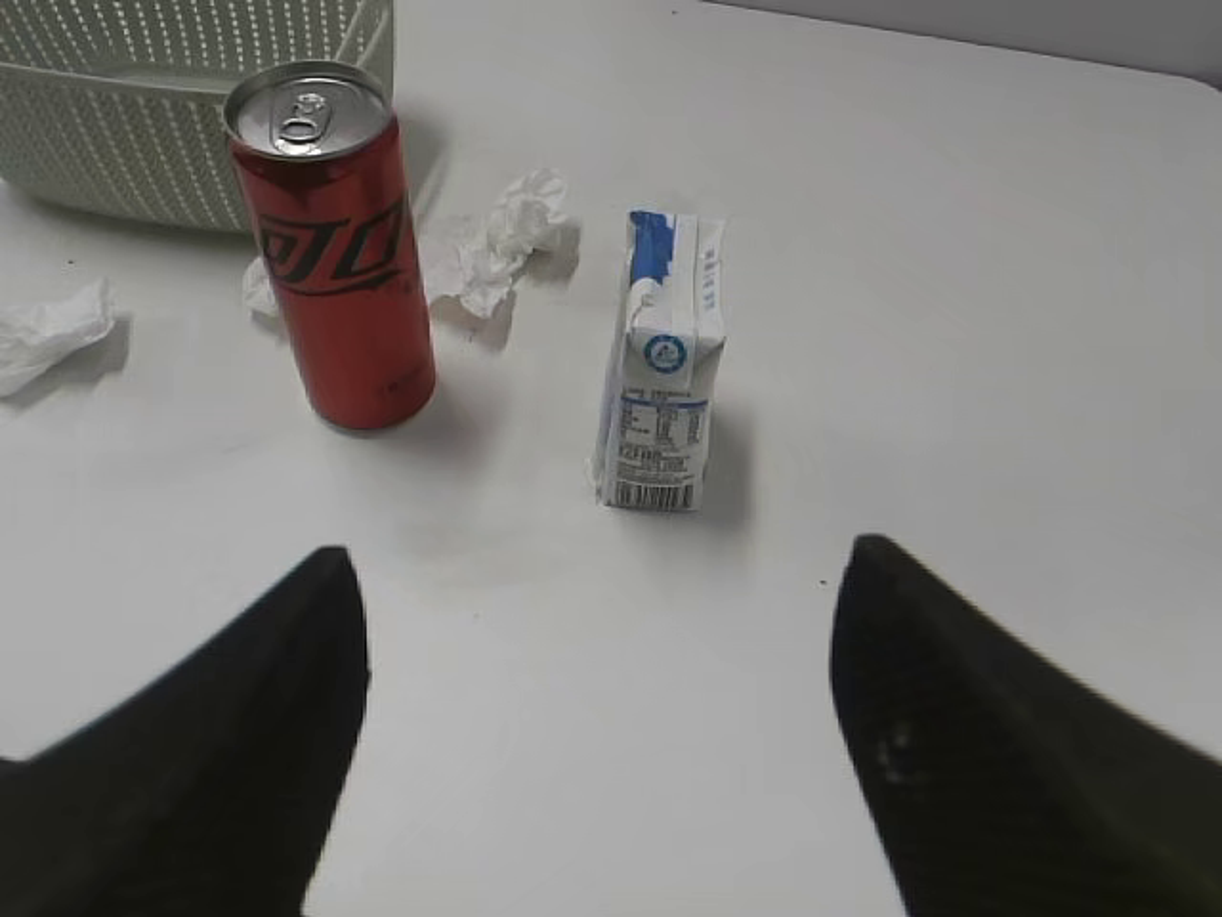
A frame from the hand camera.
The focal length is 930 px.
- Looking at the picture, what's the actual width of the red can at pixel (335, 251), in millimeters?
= 54
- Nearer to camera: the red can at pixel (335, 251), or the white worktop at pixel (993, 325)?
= red can
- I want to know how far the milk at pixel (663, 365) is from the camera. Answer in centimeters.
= 31.1
